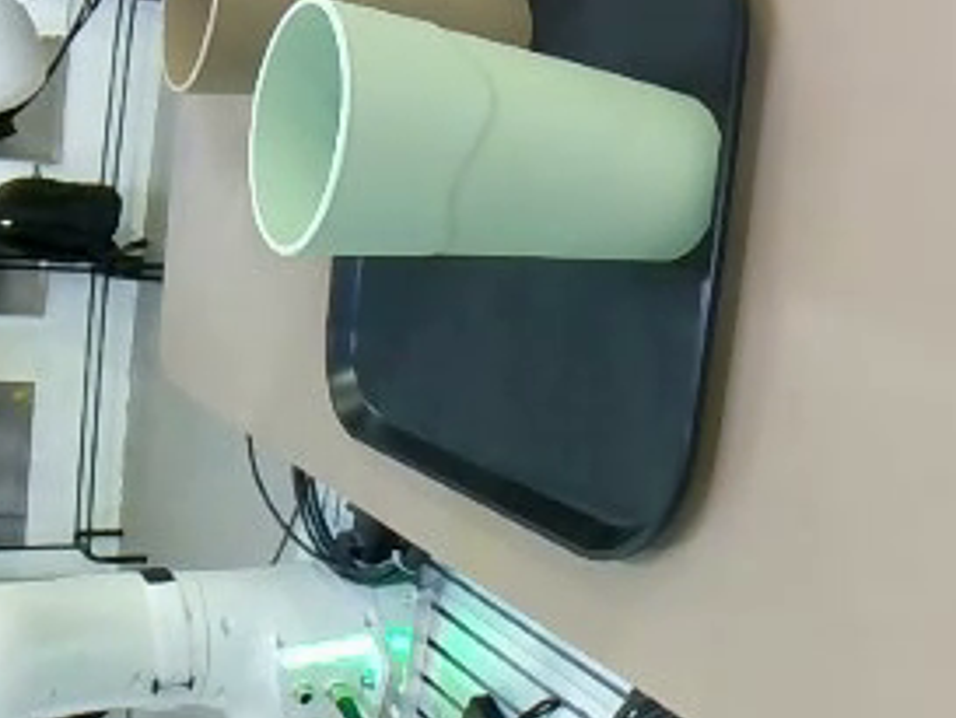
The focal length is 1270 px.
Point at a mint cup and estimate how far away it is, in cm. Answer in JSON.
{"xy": [407, 138], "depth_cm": 38.2}
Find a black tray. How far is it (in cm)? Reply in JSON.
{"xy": [541, 383], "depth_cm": 56.6}
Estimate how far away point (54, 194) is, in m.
3.977
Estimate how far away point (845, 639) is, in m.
0.399
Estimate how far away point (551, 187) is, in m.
0.416
